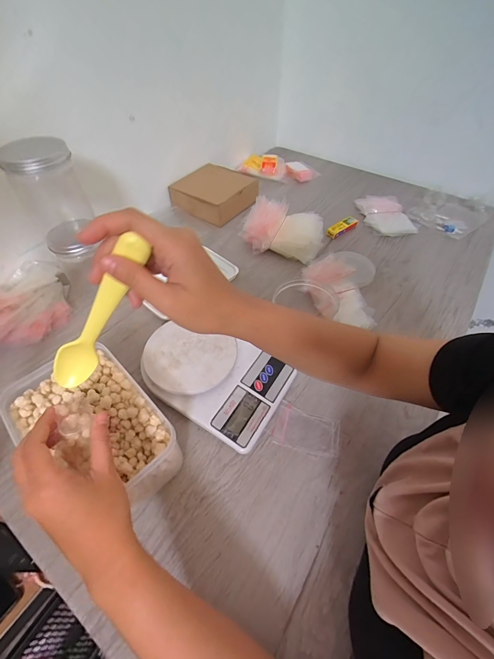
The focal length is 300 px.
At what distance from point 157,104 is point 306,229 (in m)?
0.938

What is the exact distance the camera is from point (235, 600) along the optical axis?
0.303 m

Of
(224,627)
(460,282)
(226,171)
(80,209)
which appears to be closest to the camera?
(224,627)

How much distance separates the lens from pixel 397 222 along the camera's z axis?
0.760m

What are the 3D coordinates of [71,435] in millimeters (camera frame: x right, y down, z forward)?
(-157, 95, 270)

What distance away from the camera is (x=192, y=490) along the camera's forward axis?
364mm

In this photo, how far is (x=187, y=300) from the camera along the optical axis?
0.210 m

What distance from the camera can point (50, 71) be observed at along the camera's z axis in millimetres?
1048

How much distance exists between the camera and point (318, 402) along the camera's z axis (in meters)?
0.443

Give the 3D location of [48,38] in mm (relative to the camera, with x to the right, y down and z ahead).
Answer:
(-627, -916, 951)

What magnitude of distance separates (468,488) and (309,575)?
199mm

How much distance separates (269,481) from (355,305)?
0.340 m

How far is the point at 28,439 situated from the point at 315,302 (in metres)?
0.463

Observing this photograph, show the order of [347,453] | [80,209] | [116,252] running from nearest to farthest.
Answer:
[116,252]
[347,453]
[80,209]

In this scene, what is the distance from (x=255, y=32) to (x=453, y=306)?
774mm

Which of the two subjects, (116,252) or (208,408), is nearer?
(116,252)

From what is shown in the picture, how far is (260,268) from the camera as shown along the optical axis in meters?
0.631

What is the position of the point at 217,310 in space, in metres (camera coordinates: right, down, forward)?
(-0.022, -0.014, 0.219)

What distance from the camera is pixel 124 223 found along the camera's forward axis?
19.4cm

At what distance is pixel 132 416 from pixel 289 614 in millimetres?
257

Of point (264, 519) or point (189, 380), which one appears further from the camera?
point (189, 380)

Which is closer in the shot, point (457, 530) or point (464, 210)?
point (457, 530)

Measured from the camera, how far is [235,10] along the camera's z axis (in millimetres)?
702
